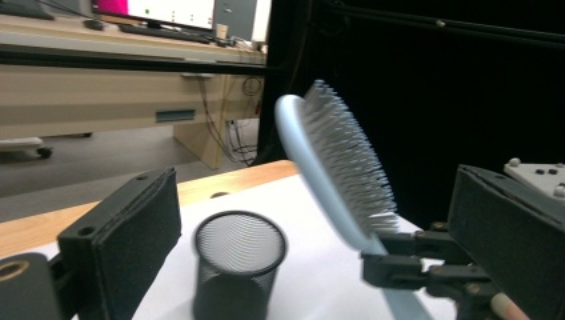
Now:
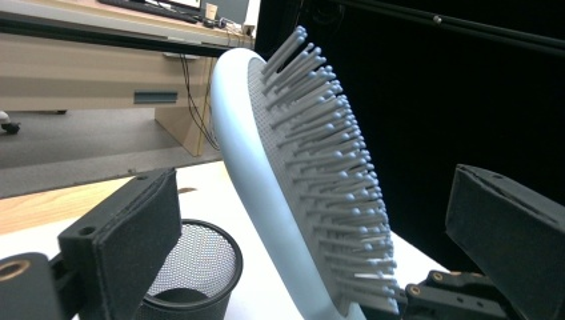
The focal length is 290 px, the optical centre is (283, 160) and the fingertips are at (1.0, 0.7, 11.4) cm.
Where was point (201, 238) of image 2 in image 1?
[247, 225]
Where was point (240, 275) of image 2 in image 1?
[287, 252]
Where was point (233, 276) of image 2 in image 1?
[280, 254]
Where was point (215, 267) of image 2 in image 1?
[262, 248]
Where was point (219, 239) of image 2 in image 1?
[264, 225]
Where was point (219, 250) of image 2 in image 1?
[265, 233]
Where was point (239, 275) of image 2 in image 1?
[285, 252]
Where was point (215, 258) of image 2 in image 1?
[261, 240]
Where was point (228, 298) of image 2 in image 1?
[276, 272]
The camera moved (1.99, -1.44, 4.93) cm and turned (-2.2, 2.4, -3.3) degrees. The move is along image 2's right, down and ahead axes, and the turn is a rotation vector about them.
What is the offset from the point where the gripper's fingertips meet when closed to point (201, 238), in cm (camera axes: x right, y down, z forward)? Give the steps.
Match in image 1: (247, 225)
Lens distortion: small
Without the rotation = (247, 225) rotated by (2.2, -2.4, 3.3) degrees = (232, 211)
Disparity in x = 232 − 201 = 31 px
Pixels from centre = 232 − 283 = -51 px
Depth = (focal length × move right − pixels from centre × move ahead) / disparity = (290 × 1.99 − (-51) × 4.93) / 31 = (577.1 − (-251.43)) / 31 = 828.53 / 31 = 26.7 cm
Right of the camera = (x − centre x) × depth / focal length = (201 − 283) × 26.7 / 290 = -7.5 cm
Down from the camera = (y − centre y) × depth / focal length = (238 − 160) × 26.7 / 290 = 7.2 cm
Offset = (right, down, depth) − fingertips = (-7.5, 7.2, 26.7) − (1.0, 0.7, 11.4) = (-8.5, 6.5, 15.3) cm
Is that point where the fingertips would close? no
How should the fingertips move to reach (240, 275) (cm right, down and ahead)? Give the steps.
Match in image 1: (287, 252)
Lens distortion: small
Without the rotation = (287, 252) rotated by (2.2, -2.4, 3.3) degrees = (270, 240)
Disparity in y = 240 − 275 = -35 px
Pixels from centre = 240 − 160 = 80 px
Depth = (focal length × move down − pixels from centre × move ahead) / disparity = (290 × (-1.44) − 80 × 4.93) / (-35) = (-417.6 − 394.4) / (-35) = -812 / (-35) = 23.2 cm
Right of the camera = (x − centre x) × depth / focal length = (240 − 283) × 23.2 / 290 = -3.4 cm
Down from the camera = (y − centre y) × depth / focal length = (275 − 160) × 23.2 / 290 = 9.2 cm
Offset = (right, down, depth) − fingertips = (-3.4, 9.2, 23.2) − (1.0, 0.7, 11.4) = (-4.4, 8.5, 11.8) cm
Is that point where the fingertips would close? no
